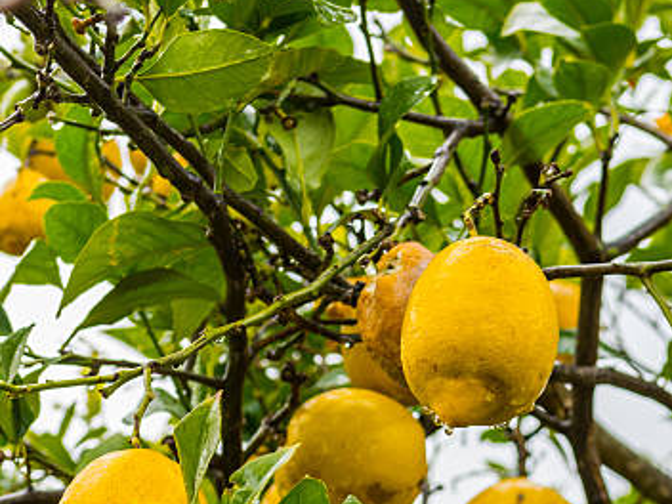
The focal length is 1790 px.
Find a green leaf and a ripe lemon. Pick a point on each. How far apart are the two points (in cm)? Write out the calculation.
Green leaf: at (144, 252), depth ≈ 97.9 cm
Ripe lemon: at (480, 333), depth ≈ 77.6 cm
Gap across the image ≈ 18.3 cm
Depth gap = 97.9 - 77.6 = 20.3 cm
Total distance = √(gap across the image² + depth gap²) = √(18.3² + 20.3²) = 27.3 cm
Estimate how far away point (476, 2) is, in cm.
129.1
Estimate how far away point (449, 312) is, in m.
0.785
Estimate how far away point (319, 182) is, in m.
1.094
